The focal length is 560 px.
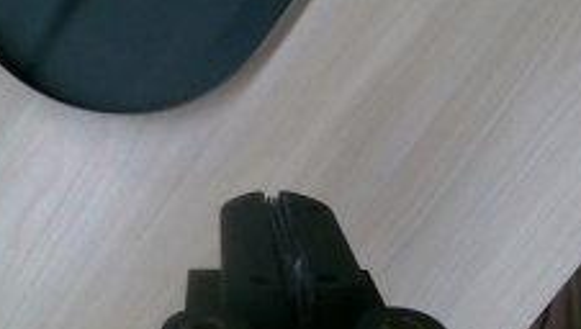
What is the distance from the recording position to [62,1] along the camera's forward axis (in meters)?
0.258

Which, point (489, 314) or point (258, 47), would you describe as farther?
point (489, 314)

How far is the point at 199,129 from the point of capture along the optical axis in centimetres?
27.1

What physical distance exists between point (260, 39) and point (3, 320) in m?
0.190

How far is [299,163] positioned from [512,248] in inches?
4.59

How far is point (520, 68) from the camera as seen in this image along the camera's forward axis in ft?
0.958

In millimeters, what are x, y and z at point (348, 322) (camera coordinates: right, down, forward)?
(8, 23, 82)

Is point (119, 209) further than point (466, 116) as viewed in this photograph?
No

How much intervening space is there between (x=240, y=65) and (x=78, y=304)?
144 mm

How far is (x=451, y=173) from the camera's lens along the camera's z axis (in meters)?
0.289

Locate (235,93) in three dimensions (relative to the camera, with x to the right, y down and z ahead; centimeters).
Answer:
(-2.8, -3.4, 27.3)

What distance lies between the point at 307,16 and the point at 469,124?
9.6 cm

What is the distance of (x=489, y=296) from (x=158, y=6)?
0.719ft

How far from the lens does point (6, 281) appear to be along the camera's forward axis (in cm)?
26.1

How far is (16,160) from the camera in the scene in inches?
10.16

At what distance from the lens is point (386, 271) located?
287mm

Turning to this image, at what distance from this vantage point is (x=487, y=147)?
0.291 metres

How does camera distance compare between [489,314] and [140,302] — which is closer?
[140,302]

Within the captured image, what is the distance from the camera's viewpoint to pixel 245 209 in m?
0.119

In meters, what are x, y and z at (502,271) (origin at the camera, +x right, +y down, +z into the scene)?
(0.106, 0.054, 0.294)

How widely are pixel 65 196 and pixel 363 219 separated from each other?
148mm
